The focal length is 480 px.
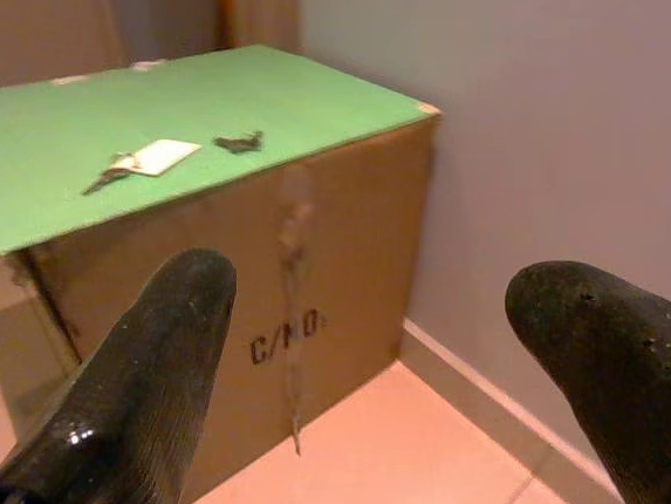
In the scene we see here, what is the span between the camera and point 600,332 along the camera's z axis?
0.075 m

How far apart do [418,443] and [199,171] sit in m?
0.566

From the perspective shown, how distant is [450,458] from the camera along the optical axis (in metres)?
0.749

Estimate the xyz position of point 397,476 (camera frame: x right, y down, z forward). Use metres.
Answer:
(0.096, 0.348, 0.729)

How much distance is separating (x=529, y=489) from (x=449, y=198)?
1.495 feet

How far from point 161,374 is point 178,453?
1.3cm

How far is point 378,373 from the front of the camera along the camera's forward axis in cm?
88.5

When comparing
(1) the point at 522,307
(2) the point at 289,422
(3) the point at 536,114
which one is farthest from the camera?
(2) the point at 289,422

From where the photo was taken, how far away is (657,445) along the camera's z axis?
65 millimetres

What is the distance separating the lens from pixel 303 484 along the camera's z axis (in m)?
0.722

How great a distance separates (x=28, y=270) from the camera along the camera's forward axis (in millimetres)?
378

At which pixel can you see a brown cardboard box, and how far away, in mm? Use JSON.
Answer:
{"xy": [309, 264], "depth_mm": 582}

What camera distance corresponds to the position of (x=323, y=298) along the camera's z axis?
25.10 inches

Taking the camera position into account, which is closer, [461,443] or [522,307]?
[522,307]

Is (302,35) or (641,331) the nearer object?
(641,331)

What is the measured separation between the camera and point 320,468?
2.433 feet

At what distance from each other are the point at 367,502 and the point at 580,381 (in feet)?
2.327

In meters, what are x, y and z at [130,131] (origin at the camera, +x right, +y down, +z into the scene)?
(-0.231, -0.135, 0.540)
